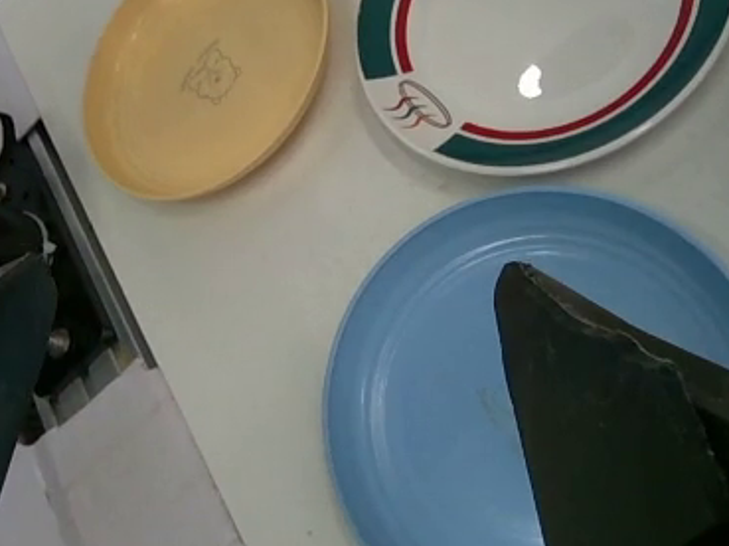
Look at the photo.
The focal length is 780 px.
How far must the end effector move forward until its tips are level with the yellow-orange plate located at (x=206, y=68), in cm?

32.0

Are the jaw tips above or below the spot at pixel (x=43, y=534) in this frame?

above

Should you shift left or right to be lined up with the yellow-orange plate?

left

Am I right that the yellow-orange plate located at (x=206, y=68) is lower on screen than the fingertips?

no

